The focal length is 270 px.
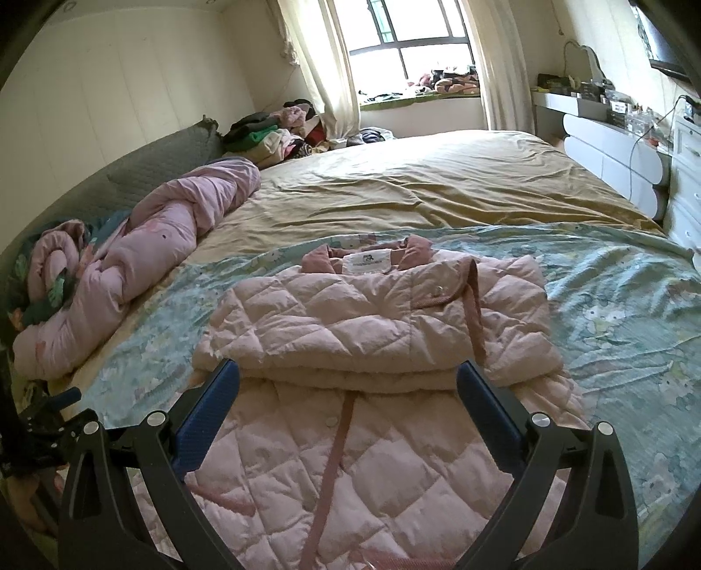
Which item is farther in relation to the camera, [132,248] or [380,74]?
[380,74]

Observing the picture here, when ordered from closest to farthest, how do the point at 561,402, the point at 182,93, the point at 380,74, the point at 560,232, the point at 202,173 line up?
the point at 561,402 < the point at 560,232 < the point at 202,173 < the point at 182,93 < the point at 380,74

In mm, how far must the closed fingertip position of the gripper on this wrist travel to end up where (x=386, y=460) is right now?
157

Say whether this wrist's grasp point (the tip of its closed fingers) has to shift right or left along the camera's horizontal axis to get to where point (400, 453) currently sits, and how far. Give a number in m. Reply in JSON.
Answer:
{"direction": "right", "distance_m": 0.048}

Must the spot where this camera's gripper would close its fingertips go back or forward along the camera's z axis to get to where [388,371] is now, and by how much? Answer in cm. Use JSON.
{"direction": "forward", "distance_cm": 14.1}

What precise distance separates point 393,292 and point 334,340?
0.098 m

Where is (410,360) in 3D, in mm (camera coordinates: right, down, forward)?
(63, 73, 262)

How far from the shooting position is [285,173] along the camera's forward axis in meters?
1.432

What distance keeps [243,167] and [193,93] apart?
5.115ft

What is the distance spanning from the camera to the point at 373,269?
46.8 cm

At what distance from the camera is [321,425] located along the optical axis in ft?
0.874

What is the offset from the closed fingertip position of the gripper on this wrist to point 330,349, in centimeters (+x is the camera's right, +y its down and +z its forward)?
(-2.1, 3.0, 15.7)

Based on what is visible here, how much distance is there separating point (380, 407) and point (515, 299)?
0.662 ft

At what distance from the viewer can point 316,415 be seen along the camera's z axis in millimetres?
279

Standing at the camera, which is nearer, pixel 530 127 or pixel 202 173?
pixel 202 173

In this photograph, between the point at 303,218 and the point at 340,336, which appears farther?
the point at 303,218

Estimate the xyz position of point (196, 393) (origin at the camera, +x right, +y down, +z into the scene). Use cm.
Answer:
(-5.8, 4.0, 8.5)

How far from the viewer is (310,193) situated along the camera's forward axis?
1.004m

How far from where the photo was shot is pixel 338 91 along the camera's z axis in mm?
2015

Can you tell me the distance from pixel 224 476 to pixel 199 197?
100.4cm

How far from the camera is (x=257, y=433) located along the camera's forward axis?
26.6 centimetres

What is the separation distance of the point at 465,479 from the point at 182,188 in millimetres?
1176

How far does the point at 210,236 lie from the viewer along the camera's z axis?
0.975 m

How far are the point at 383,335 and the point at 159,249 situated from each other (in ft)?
2.832

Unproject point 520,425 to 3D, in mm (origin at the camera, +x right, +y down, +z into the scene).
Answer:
(53, 42, 63)

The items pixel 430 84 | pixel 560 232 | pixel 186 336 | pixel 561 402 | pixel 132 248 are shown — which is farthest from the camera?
pixel 430 84

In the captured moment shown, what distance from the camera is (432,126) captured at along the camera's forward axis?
221.1 cm
